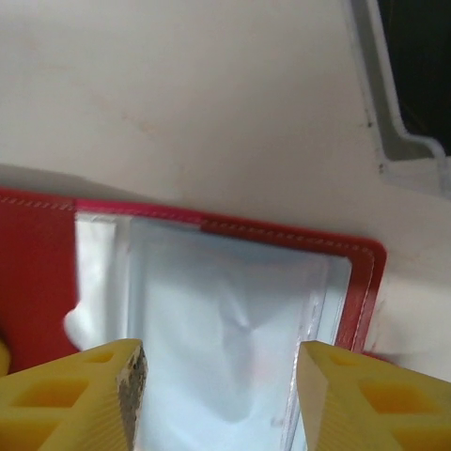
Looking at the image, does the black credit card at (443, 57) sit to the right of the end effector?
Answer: Yes.
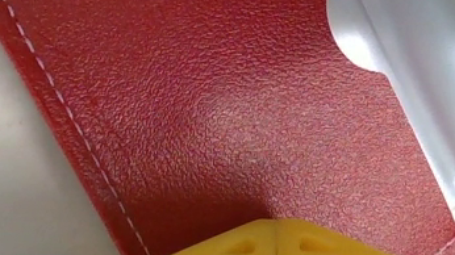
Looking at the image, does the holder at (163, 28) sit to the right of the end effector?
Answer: No.
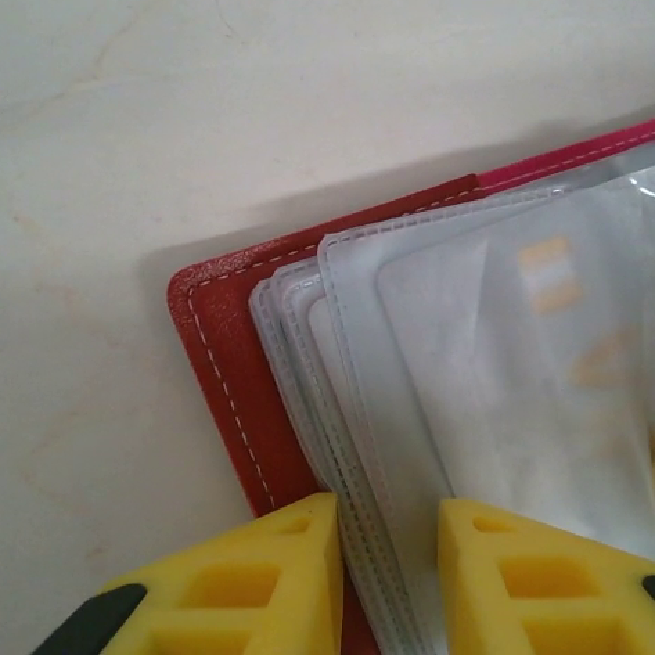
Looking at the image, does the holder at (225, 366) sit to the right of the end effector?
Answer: No.
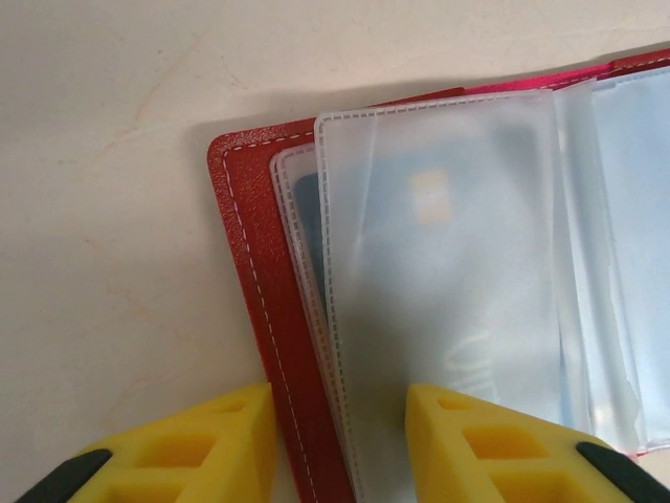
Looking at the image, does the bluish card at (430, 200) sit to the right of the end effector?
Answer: Yes.
